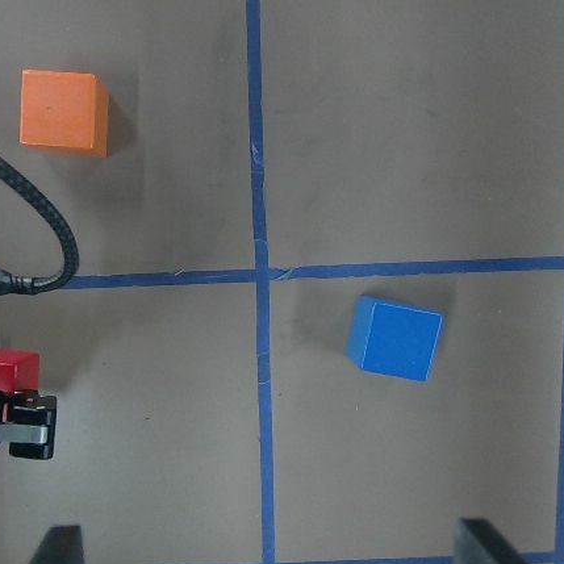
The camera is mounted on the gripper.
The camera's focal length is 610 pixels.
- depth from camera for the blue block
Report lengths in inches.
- 16.6 in
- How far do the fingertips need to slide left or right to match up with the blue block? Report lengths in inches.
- right: 4.2 in
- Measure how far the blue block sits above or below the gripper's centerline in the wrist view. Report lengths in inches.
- up: 0.4 in
